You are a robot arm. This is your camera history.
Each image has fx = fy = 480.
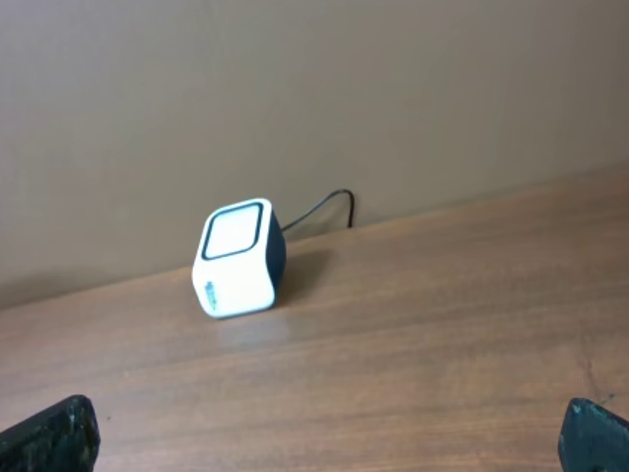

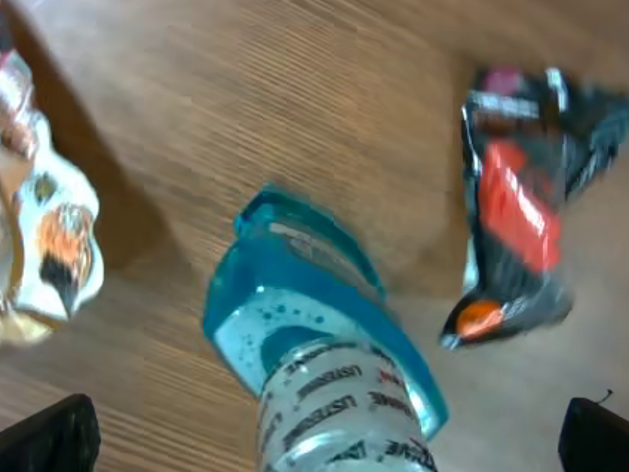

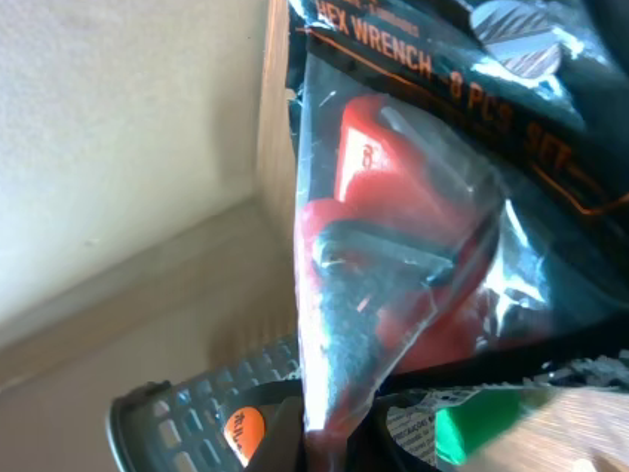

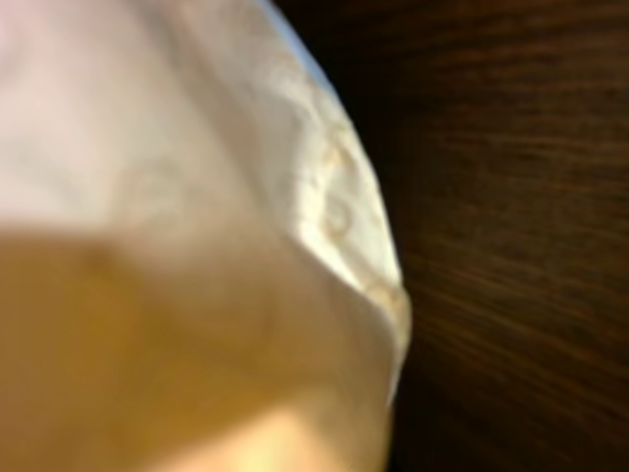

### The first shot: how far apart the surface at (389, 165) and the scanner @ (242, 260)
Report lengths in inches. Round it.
9 inches

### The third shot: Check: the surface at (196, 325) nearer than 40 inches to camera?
yep

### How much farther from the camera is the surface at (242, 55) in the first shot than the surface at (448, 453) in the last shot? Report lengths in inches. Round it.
19 inches

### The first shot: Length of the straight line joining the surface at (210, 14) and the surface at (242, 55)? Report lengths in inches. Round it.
2 inches

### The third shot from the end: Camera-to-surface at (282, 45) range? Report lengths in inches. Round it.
9 inches

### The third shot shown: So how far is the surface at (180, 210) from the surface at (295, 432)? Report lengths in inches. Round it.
27 inches

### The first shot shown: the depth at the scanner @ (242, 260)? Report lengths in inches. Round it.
20 inches

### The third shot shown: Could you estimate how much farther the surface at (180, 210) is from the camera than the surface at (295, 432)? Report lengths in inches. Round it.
26 inches

